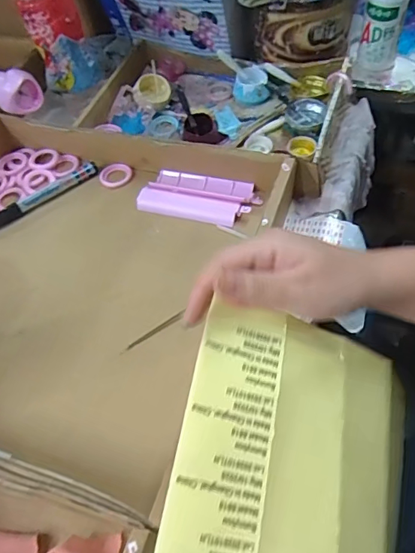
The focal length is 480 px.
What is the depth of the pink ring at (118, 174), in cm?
55.9
